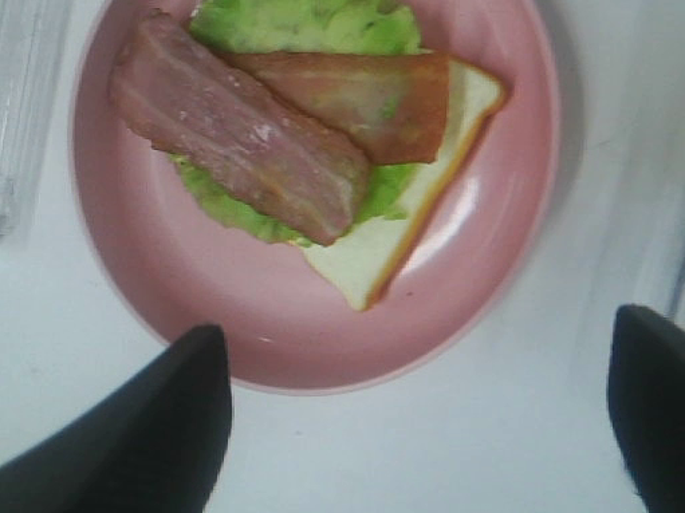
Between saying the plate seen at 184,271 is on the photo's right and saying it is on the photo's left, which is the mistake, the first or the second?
The first
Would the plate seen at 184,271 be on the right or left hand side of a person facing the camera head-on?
Right
